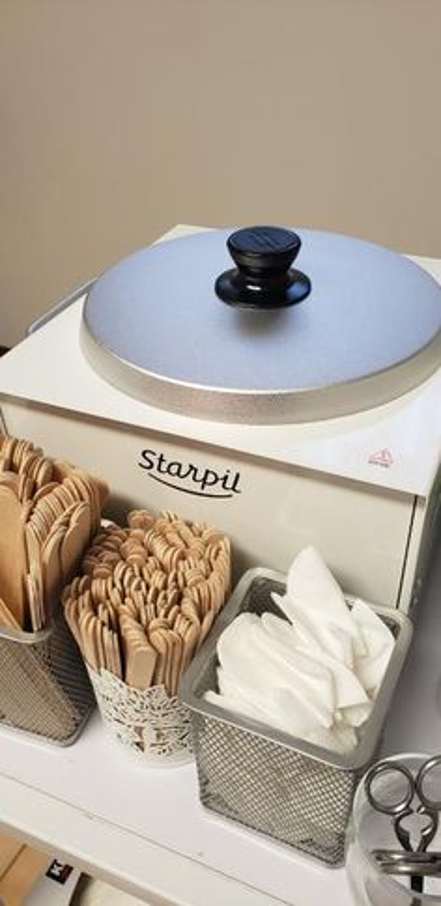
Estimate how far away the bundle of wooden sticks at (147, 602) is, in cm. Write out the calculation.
Endpoints: (180, 518), (99, 671)
Actual size ≈ 11.1 cm
Size in the image = √((180 − 99)² + (671 − 518)²) = 173 px
Focal length ≈ 740 px
Distance = focal length × actual size / size in the image = 740 × 11.1 / 173 = 47.5 cm
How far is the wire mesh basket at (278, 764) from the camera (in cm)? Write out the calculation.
Endpoints: (378, 608), (303, 853)
Actual size ≈ 15.8 cm
Size in the image = √((378 − 303)² + (853 − 608)²) = 256 px
Distance = focal length × actual size / size in the image = 740 × 15.8 / 256 = 45.7 cm
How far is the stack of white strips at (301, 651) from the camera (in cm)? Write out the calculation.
Endpoints: (311, 547), (240, 715)
Actual size ≈ 11.4 cm
Size in the image = √((311 − 240)² + (715 − 547)²) = 182 px
Distance = focal length × actual size / size in the image = 740 × 11.4 / 182 = 46.4 cm
